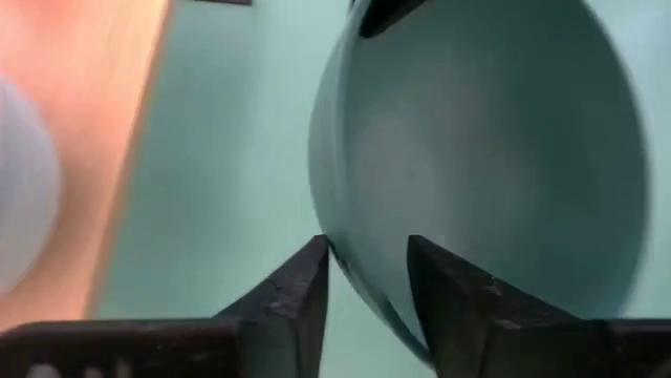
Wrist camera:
Input: Figure out the depth difference between the surface at (x=136, y=121) and the closer surface at (x=575, y=260)
In centimeters, please. Tell me briefly.
Output: 5.7 centimeters, approximately.
Input: Is the surface at (x=444, y=15) nearer to the camera than the surface at (x=151, y=86), or the other way round? Tell me briefly.
Output: the surface at (x=444, y=15)
Input: ok so the surface at (x=207, y=216) and the surface at (x=575, y=109), which one is further away from the camera in this shot
Tell me briefly.
Output: The surface at (x=207, y=216) is more distant.
Input: Between the surface at (x=207, y=216) and the surface at (x=151, y=86), how far is it? In centimeters, please. Tell me briefly.
Output: That's roughly 15.4 centimeters.
